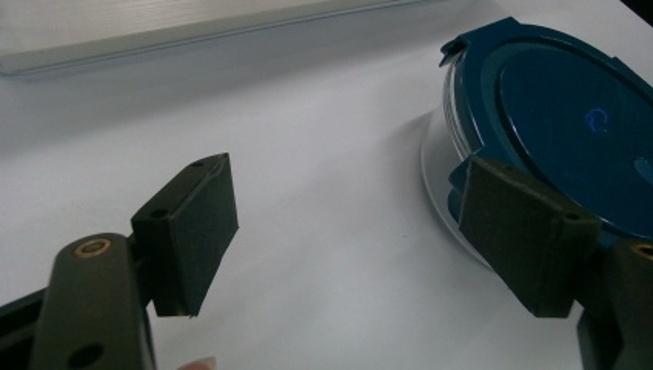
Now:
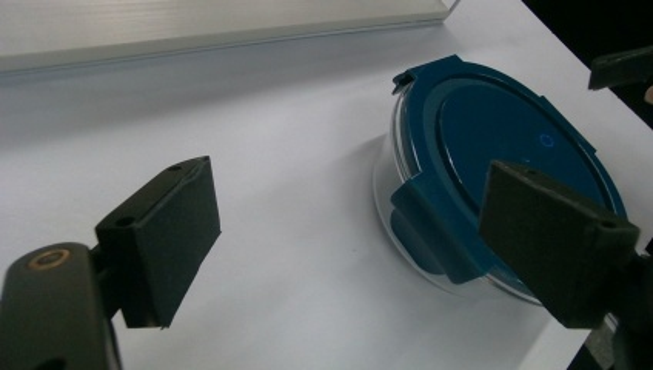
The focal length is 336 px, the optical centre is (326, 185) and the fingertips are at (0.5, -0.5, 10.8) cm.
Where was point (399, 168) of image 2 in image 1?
[457, 144]
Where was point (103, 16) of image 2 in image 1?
[135, 3]
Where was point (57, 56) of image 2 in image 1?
[93, 46]
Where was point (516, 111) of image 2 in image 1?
[587, 75]
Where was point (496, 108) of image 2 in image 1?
[563, 73]
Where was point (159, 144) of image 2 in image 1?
[195, 132]
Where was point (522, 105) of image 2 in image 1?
[592, 69]
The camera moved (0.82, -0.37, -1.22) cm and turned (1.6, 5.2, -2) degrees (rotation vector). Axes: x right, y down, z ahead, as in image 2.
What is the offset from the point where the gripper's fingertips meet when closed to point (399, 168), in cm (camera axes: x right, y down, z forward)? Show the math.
In image 1: (457, 144)
Lens distortion: small
With the camera's turn undone = (457, 144) rotated by (-1.6, -5.2, 2) degrees = (424, 159)
Disparity in x = 424 - 399 = 25 px
Pixels from centre = 424 - 326 = 98 px
Depth = (focal length * move right - pixels from centre * move ahead) / disparity = (336 * 0.82 - 98 * (-1.22)) / 25 = (275.52 - (-119.56)) / 25 = 395.08 / 25 = 15.8 cm
Right of the camera = (x - centre x) * depth / focal length = (399 - 326) * 15.8 / 336 = 3.4 cm
Down from the camera = (y - centre y) * depth / focal length = (168 - 185) * 15.8 / 336 = -0.8 cm
From the fingertips = (right, down, depth) - fingertips = (3.4, -0.8, 15.8) - (0.5, -0.5, 10.8) = (2.9, -0.3, 5.0) cm
Between the fingers? no
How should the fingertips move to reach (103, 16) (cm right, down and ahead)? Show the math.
In image 1: (135, 3)
Lens distortion: small
With the camera's turn undone = (135, 3) rotated by (-1.6, -5.2, 2) degrees = (103, -2)
Disparity in y = -2 - 16 = -18 px
Pixels from centre = -2 - 185 = -187 px
Depth = (focal length * move down - pixels from centre * move ahead) / disparity = (336 * (-0.37) - (-187) * (-1.22)) / (-18) = (-124.32 - 228.14) / (-18) = -352.46 / (-18) = 19.6 cm
Right of the camera ~ -13.2 cm
Down from the camera ~ -10.0 cm
From the fingertips = (right, down, depth) - fingertips = (-13.2, -10.0, 19.6) - (0.5, -0.5, 10.8) = (-13.7, -9.5, 8.8) cm
Between the fingers? no
